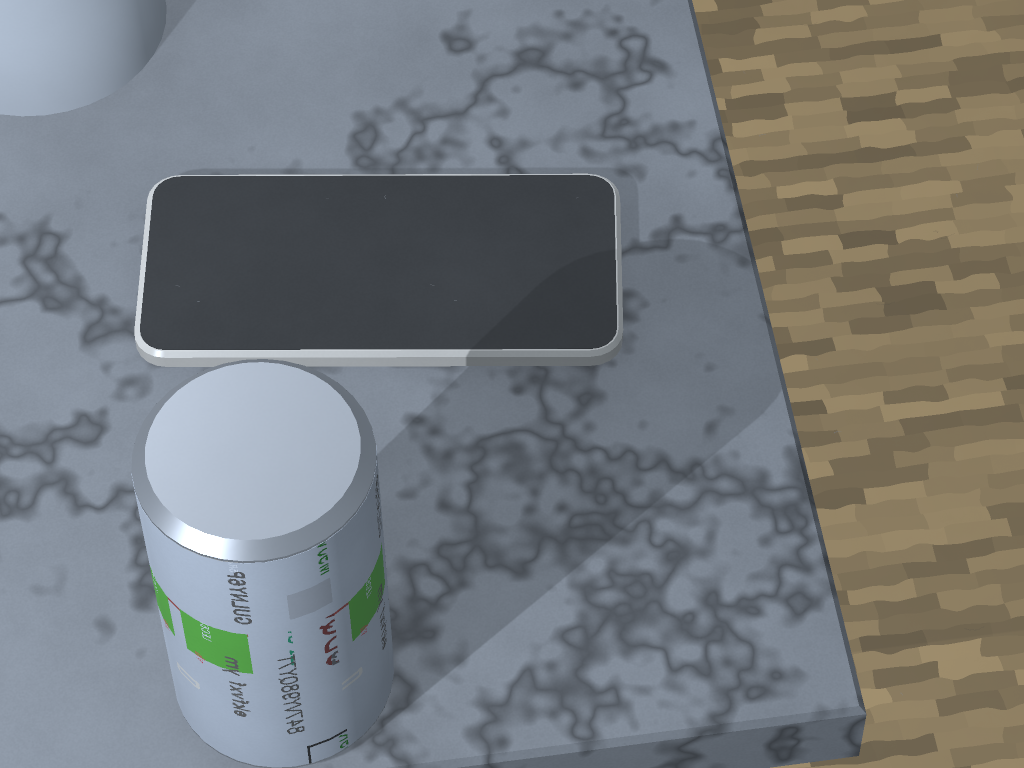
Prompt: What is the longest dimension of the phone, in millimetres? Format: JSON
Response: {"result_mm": 159}

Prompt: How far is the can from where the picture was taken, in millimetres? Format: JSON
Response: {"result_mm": 770}

